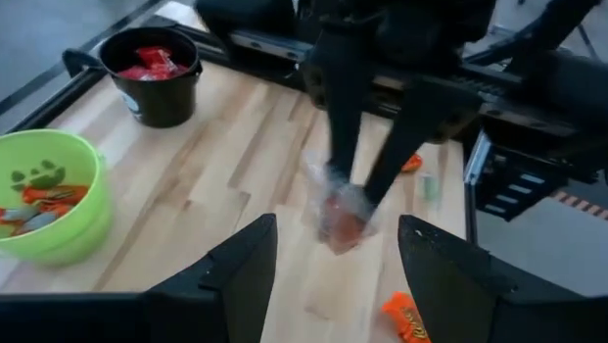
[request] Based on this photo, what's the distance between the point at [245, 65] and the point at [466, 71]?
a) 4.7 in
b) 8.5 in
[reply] a)
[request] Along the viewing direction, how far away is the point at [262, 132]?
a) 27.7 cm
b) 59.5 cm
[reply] b)
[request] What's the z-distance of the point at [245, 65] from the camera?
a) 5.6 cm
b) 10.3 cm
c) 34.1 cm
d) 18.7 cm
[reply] d)
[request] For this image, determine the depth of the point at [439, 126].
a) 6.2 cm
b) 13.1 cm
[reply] b)
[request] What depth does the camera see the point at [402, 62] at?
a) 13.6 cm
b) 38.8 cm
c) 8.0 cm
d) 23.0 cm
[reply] a)
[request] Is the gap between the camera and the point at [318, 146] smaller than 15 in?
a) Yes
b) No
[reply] b)
